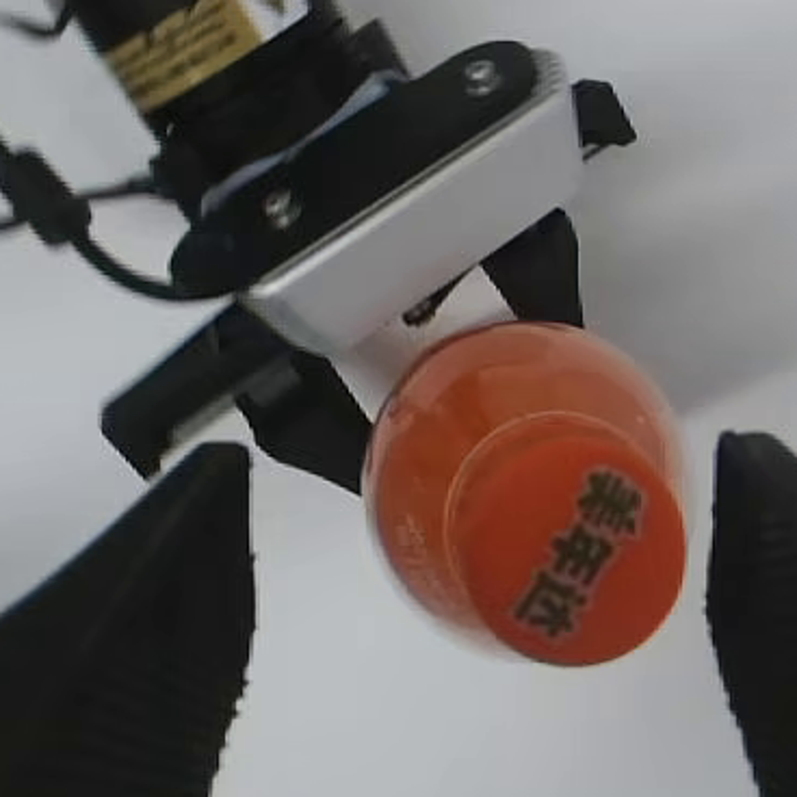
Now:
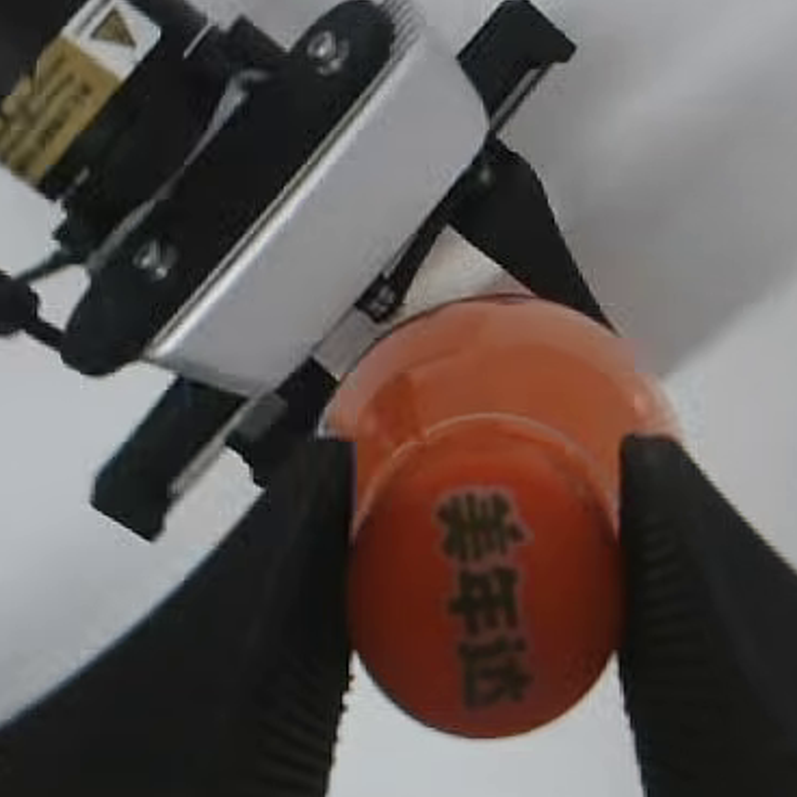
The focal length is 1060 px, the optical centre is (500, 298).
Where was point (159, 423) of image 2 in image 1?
[176, 361]
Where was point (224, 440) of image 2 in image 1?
[233, 400]
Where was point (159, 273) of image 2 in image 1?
[281, 222]
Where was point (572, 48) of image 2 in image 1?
[633, 136]
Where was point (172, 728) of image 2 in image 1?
on the gripper
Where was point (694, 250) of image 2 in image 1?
[678, 342]
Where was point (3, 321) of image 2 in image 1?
[55, 232]
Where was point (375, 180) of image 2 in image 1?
[485, 196]
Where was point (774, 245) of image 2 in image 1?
[749, 358]
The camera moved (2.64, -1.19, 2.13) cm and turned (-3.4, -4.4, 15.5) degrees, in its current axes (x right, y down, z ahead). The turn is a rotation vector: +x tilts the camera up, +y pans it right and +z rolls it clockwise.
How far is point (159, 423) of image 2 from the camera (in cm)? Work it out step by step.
In image 1: (176, 361)
Lens distortion: small
Corrected for the turn = (176, 361) rotated by (3.4, 4.4, -15.5) degrees = (283, 370)
Disparity in x = 283 - 159 = 124 px
Pixels from centre = 283 - 500 = -217 px
Depth = (focal length * move right - pixels from centre * move ahead) / disparity = (1060 * 2.64 - (-217) * 2.13) / 124 = (2798.4 - (-462.21)) / 124 = 3260.61 / 124 = 26.3 cm
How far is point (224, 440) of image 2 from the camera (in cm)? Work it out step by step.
In image 1: (233, 400)
Lens distortion: small
Corrected for the turn = (233, 400) rotated by (3.4, 4.4, -15.5) degrees = (346, 392)
Disparity in x = 346 - 224 = 122 px
Pixels from centre = 346 - 500 = -154 px
Depth = (focal length * move right - pixels from centre * move ahead) / disparity = (1060 * 2.64 - (-154) * 2.13) / 122 = (2798.4 - (-328.02)) / 122 = 3126.42 / 122 = 25.6 cm
